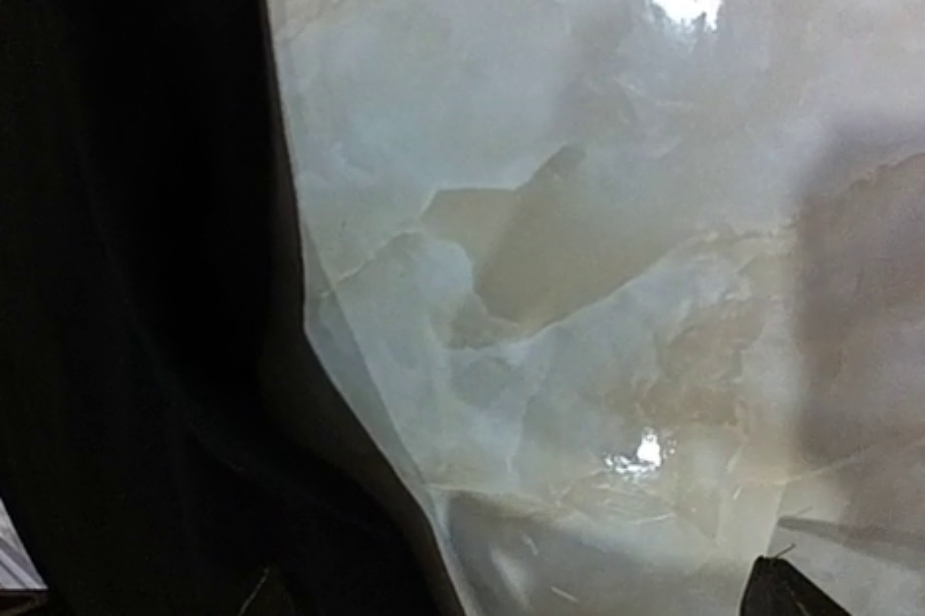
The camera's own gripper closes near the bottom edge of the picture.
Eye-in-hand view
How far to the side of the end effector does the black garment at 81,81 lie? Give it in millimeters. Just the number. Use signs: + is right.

-101

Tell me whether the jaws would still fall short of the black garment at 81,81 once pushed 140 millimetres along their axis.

Nope.

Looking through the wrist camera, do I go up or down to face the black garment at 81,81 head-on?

up

